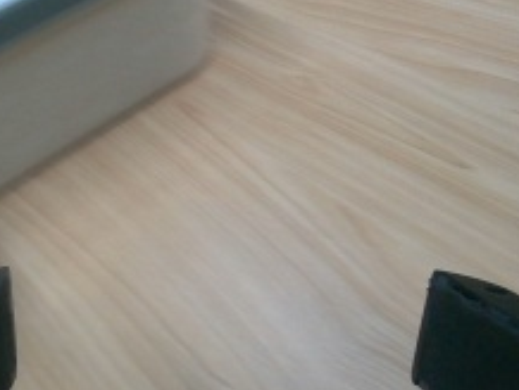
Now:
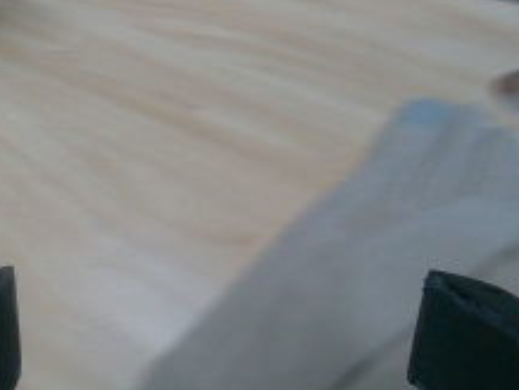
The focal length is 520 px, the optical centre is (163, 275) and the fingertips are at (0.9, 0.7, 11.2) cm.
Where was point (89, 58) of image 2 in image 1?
[331, 89]
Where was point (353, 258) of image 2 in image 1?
out of view
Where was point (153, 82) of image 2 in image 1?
[412, 127]
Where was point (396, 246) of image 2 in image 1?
out of view
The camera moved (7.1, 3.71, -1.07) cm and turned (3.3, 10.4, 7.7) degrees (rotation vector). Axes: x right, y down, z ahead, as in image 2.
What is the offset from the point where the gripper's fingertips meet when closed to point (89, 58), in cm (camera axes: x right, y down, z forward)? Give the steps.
Same point in image 1: (331, 89)
Lens distortion: small
With the camera's turn undone = (331, 89) rotated by (-3.3, -10.4, -7.7) degrees = (207, 115)
Shift in x = 207 - 89 = 118 px
Pixels from centre = 207 - 163 = 44 px
Depth = (focal length × move right - pixels from centre × move ahead) / shift = (520 × 7.1 - 44 × (-1.07)) / 118 = (3692 - (-47.08)) / 118 = 3739.08 / 118 = 31.7 cm
Right of the camera = (x - centre x) × depth / focal length = (89 - 163) × 31.7 / 520 = -4.5 cm
Down from the camera = (y - centre y) × depth / focal length = (58 - 275) × 31.7 / 520 = -13.2 cm
From the fingertips = (right, down, depth) - fingertips = (-4.5, -13.2, 31.7) - (0.9, 0.7, 11.2) = (-5.4, -13.9, 20.5) cm
Between the fingers? no
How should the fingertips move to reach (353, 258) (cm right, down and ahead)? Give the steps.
Same point in image 1: out of view, so can't triangulate
Estimated depth ≈ 19.2 cm
Right of the camera = (x - centre x) × depth / focal length = (353 - 163) × 19.2 / 520 = 7.0 cm
Down from the camera = (y - centre y) × depth / focal length = (258 - 275) × 19.2 / 520 = -0.6 cm
From the fingertips = (right, down, depth) - fingertips = (7.0, -0.6, 19.2) - (0.9, 0.7, 11.2) = (6.1, -1.3, 8.0) cm
Between the fingers? no
